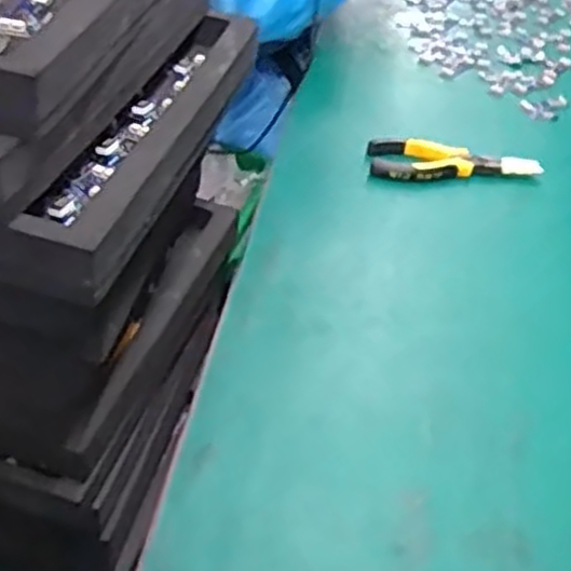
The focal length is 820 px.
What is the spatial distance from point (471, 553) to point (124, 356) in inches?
10.35

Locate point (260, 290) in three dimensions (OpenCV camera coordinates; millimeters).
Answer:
(-19, 4, 618)

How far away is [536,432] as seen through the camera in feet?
1.809

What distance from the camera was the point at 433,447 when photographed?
1.749ft

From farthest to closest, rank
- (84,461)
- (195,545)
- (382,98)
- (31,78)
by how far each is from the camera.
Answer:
(382,98)
(84,461)
(195,545)
(31,78)

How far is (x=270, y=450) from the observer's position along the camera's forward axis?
0.516 metres

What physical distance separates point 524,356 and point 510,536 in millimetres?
155

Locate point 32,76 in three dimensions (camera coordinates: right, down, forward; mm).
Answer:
(-112, -93, 355)

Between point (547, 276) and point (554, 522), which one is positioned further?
point (547, 276)

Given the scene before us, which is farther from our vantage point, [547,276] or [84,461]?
[547,276]

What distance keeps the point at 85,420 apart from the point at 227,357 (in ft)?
0.342

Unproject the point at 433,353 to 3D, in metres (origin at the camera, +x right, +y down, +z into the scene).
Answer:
(0.106, 0.049, 0.595)

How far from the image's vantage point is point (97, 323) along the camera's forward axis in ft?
1.432

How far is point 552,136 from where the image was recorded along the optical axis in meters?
0.837

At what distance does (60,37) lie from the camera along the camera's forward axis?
378 millimetres

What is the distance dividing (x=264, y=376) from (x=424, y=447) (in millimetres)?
114

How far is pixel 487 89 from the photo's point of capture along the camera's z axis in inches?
35.50

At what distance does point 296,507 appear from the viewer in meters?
0.489

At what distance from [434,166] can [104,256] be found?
0.426 metres

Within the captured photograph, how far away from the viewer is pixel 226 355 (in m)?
0.568

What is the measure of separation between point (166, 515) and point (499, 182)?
1.484 feet

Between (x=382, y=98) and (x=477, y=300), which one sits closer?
(x=477, y=300)

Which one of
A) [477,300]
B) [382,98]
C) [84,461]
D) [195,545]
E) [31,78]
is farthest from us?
[382,98]
